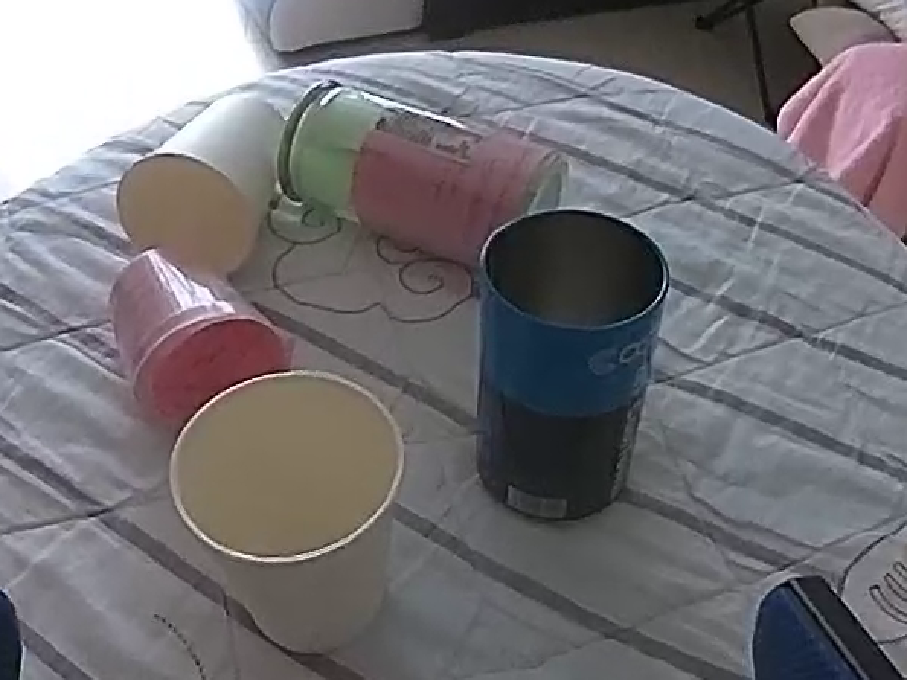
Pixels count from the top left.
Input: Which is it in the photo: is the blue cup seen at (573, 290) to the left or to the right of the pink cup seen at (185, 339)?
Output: right
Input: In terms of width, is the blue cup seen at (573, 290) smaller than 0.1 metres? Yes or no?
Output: yes
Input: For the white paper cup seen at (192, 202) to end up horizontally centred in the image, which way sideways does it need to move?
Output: right
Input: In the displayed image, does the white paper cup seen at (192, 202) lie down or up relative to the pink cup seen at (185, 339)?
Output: up
